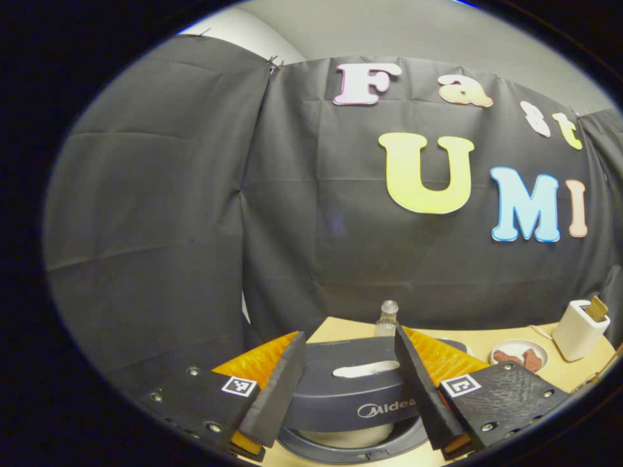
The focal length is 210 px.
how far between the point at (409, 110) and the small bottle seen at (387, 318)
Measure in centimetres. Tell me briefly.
distance from the point at (409, 110) to the small bottle seen at (387, 318) is roughly 81.4cm

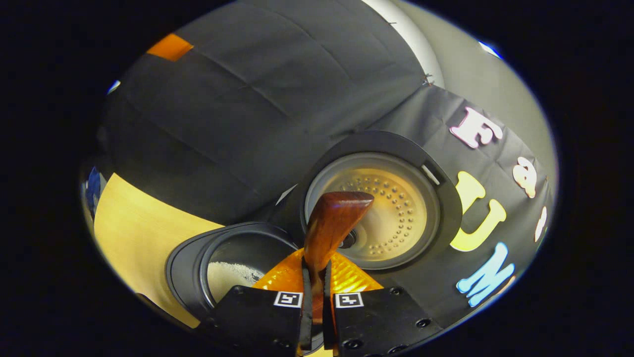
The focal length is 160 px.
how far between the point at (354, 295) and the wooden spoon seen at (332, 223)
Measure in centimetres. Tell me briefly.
distance from the point at (354, 295) to the wooden spoon seen at (332, 223) is roughly 5.0cm

